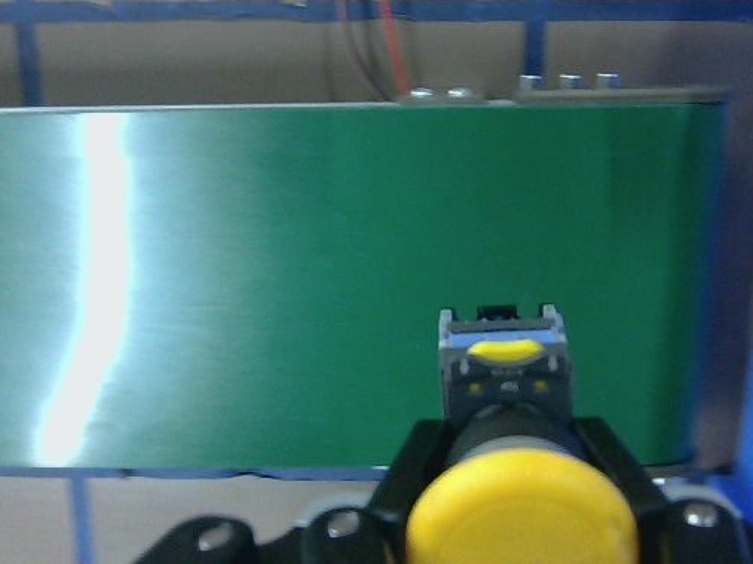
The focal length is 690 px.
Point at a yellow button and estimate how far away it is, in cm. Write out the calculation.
Location: (501, 352)
Endpoints: (470, 354), (544, 349)
Apparent size = sqrt((544 - 470)^2 + (354 - 349)^2) = 74 px
Actual size ≈ 1.7 cm
Distance = focal length * actual size / apparent size = 690 * 1.7 / 74 = 15.9 cm
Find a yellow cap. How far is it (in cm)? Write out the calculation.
Location: (523, 505)
Endpoints: (415, 506), (627, 506)
Apparent size = 627 - 415 = 212 px
Actual size ≈ 3.4 cm
Distance = focal length * actual size / apparent size = 690 * 3.4 / 212 = 11.1 cm
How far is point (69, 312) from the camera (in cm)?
27.7
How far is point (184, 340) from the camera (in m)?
0.279
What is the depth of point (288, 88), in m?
0.323
